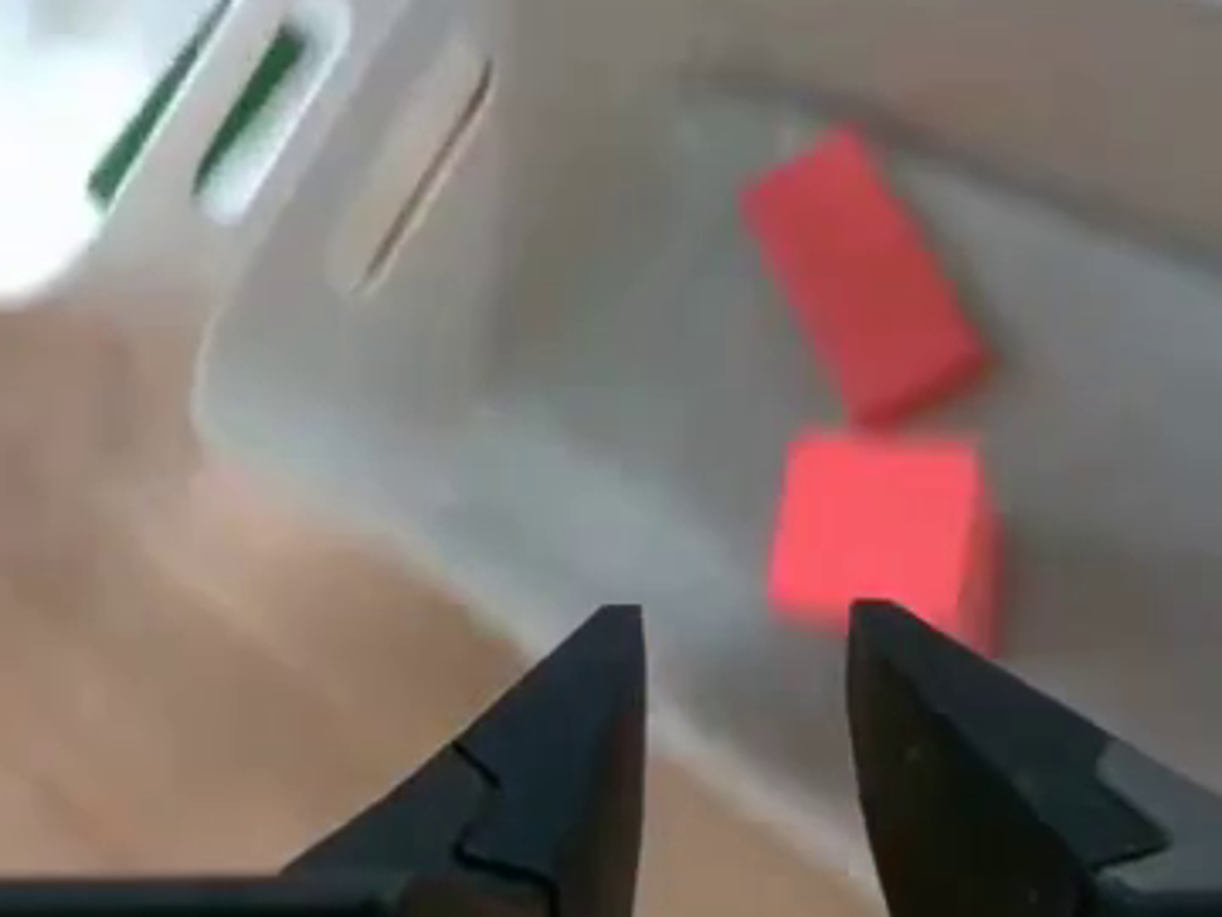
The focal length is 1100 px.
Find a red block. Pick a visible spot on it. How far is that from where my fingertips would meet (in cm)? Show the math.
Where the fingertips would meet: pixel (753, 648), depth ≈ 10.9 cm
Red block: pixel (897, 351), depth ≈ 22.6 cm
Forward = object depth − fingertip depth = 22.6 − 10.9 = 11.7 cm
Right of the fingertips ≈ 4.1 cm
Down from the fingertips ≈ -4.1 cm
Total distance = √(forward² + right² + down²) = √(11.7² + 4.1² + (-4.1)²) = 13.1 cm
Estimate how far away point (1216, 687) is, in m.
0.20
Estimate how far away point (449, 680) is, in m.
0.26
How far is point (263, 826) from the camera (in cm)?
27.2
